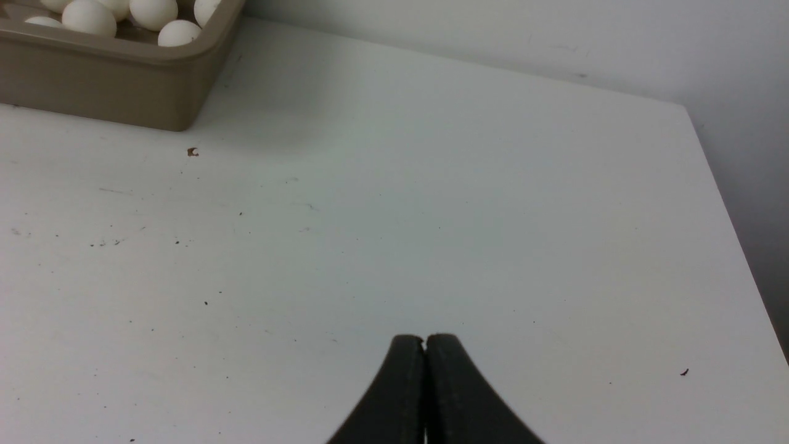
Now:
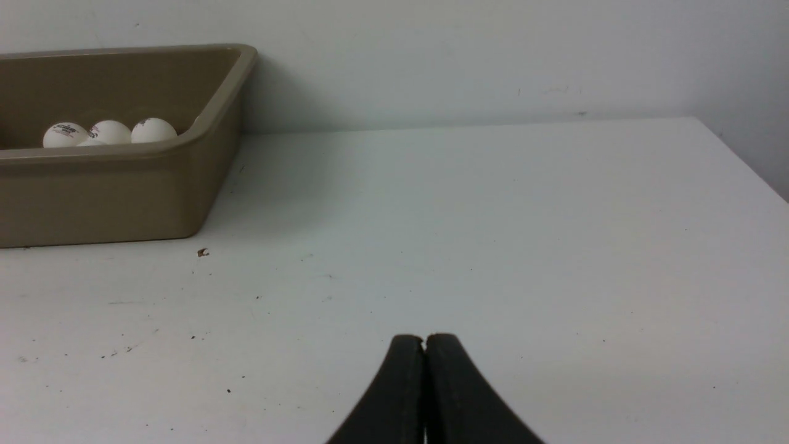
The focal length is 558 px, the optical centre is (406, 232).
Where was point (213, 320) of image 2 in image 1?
[197, 230]
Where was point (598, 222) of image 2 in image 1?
[561, 202]
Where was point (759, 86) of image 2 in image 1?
[752, 90]
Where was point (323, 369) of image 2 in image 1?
[290, 299]
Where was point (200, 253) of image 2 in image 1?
[189, 151]
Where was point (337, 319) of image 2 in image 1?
[309, 253]
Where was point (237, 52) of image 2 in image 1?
out of view
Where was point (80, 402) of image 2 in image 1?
[70, 287]
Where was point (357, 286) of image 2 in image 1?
[332, 222]
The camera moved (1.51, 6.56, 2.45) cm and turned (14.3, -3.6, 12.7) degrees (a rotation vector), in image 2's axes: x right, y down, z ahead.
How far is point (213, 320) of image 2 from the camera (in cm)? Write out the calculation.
Same point in image 1: (197, 230)
Lens distortion: small
Without the rotation = (197, 230) rotated by (-14.3, 3.6, -12.7) degrees = (249, 413)
Shift in y = 413 - 320 = 93 px
Pixels from centre = 413 - 232 = 181 px
Depth = (focal length * move down - pixels from centre * move ahead) / shift = (558 * 6.56 - 181 * 2.45) / 93 = (3660.48 - 443.45) / 93 = 3217.03 / 93 = 34.6 cm
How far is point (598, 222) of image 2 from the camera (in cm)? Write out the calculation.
Same point in image 1: (561, 202)
Lens distortion: small
Without the rotation = (561, 202) rotated by (-14.3, 3.6, -12.7) degrees = (606, 304)
Shift in y = 304 - 222 = 82 px
Pixels from centre = 304 - 232 = 72 px
Depth = (focal length * move down - pixels from centre * move ahead) / shift = (558 * 6.56 - 72 * 2.45) / 82 = (3660.48 - 176.4) / 82 = 3484.08 / 82 = 42.5 cm
